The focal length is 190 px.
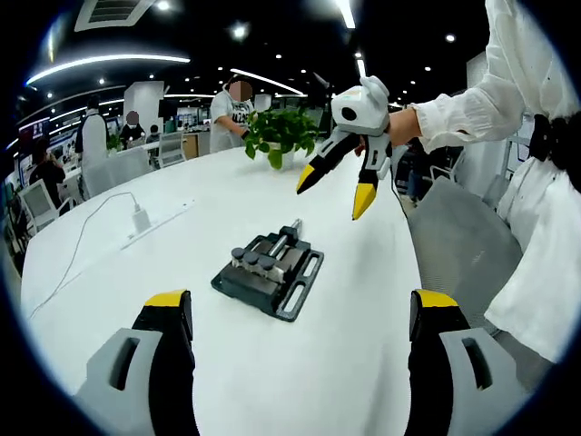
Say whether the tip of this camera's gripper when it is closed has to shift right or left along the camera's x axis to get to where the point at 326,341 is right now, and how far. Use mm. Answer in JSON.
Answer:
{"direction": "right", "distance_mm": 30}

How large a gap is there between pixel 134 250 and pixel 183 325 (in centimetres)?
36.9

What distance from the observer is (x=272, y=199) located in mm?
561

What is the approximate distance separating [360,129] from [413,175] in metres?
2.649

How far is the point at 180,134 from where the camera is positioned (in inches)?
106.11

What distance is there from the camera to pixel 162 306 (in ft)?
0.230

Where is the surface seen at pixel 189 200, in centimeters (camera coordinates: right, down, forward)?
(-33.5, -3.6, 52.4)

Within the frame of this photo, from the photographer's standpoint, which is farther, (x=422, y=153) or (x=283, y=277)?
(x=422, y=153)

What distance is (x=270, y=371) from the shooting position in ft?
0.495

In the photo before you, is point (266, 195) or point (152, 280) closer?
point (152, 280)

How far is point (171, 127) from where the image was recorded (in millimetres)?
3057

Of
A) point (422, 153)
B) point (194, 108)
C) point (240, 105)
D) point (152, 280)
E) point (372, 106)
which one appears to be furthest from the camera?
point (194, 108)

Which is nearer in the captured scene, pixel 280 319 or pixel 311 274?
pixel 280 319

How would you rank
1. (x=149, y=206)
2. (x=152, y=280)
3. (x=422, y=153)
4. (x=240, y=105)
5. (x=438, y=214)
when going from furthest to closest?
(x=422, y=153) → (x=240, y=105) → (x=149, y=206) → (x=438, y=214) → (x=152, y=280)

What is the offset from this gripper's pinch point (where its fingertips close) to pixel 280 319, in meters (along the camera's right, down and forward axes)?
(-0.025, 0.078, 0.101)

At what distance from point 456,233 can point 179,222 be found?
2.045 ft

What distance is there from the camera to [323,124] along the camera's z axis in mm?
2001

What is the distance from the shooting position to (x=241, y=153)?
4.137 feet

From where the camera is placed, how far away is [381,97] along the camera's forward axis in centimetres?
20.7

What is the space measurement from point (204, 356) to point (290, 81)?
21.476 feet

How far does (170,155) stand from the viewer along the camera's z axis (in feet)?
8.549

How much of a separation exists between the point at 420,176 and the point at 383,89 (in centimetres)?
262.5

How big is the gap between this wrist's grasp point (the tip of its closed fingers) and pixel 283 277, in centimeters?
13.4

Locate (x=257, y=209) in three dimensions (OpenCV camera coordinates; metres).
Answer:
(-0.107, -0.007, 0.499)

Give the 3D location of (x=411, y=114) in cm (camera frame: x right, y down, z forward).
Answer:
(19.3, -16.5, 25.5)

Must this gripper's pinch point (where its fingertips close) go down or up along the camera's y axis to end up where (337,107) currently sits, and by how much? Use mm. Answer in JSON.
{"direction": "up", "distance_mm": 205}

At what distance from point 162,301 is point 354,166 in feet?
3.563
